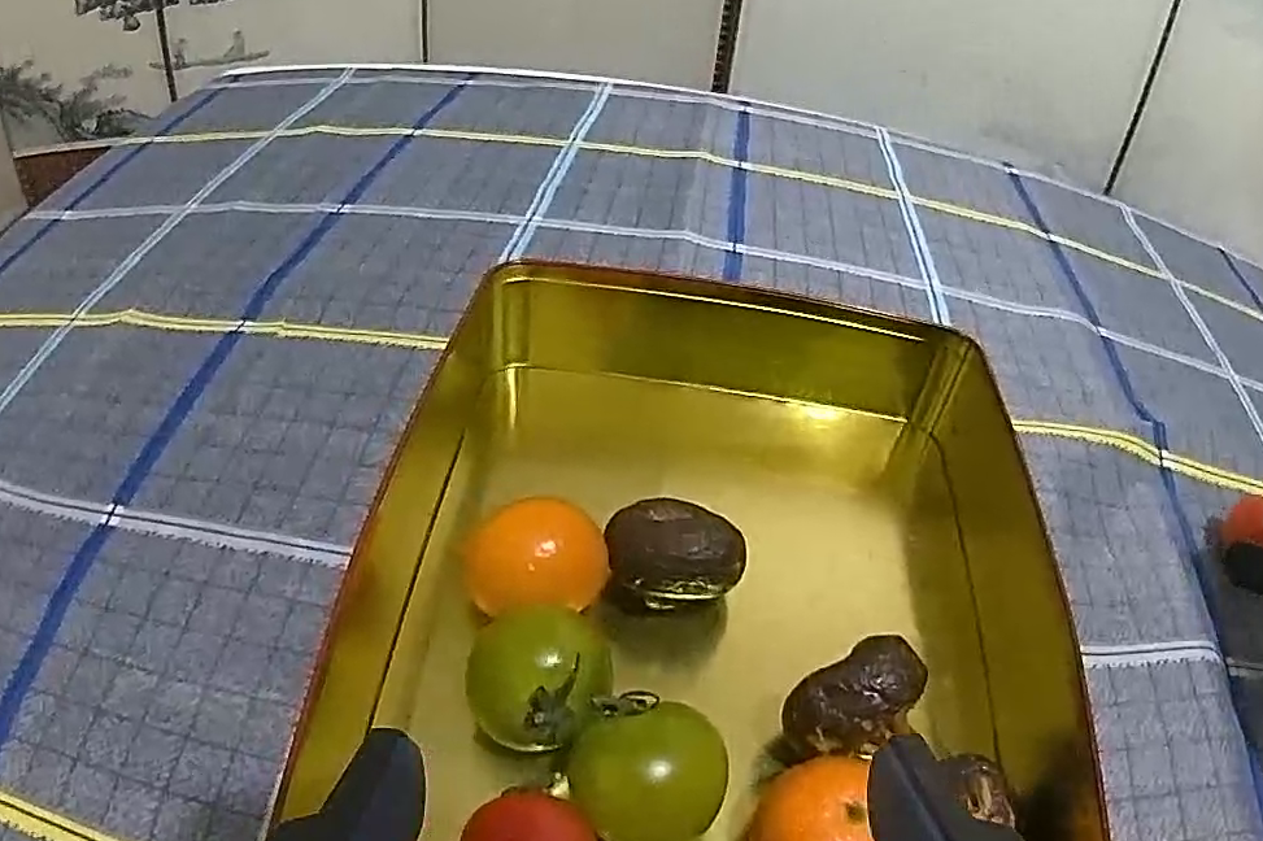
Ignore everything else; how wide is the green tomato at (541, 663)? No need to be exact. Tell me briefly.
Around 3 cm across.

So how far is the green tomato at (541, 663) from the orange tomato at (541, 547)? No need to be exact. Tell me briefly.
Somewhere around 4 cm.

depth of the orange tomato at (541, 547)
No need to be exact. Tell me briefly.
21 cm or so.

